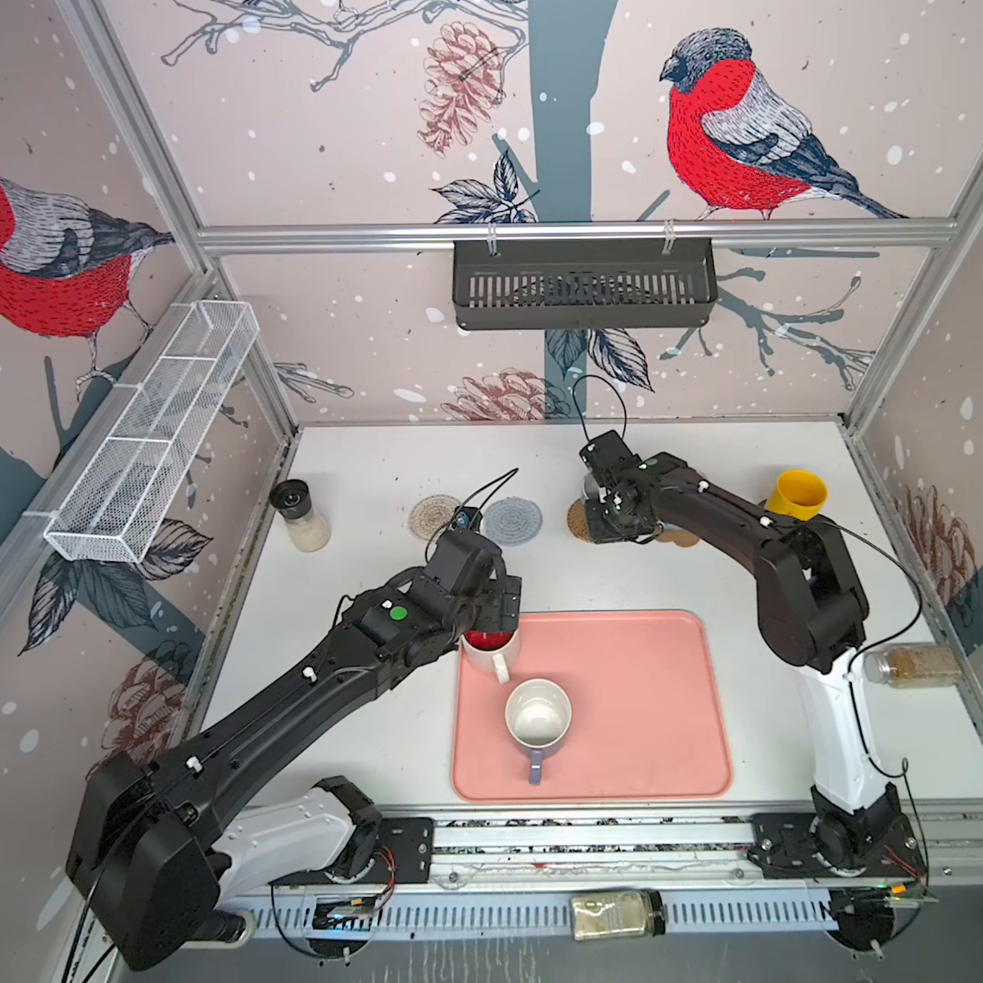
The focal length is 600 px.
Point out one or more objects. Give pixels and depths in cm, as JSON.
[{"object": "white mug purple handle", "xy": [537, 714], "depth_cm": 84.6}, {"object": "black-lid spice jar", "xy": [291, 499], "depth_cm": 97.4}, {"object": "black hanging basket", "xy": [580, 286], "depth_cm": 107.3}, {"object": "white wire mesh basket", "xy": [215, 337], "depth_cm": 93.8}, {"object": "clear jar with grains", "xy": [921, 665], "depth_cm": 85.0}]
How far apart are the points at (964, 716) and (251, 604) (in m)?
1.106
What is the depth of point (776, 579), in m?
0.562
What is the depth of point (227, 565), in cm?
107.4
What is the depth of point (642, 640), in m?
0.918
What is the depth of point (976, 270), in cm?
96.0
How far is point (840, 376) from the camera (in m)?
1.196
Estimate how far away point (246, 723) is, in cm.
45.4
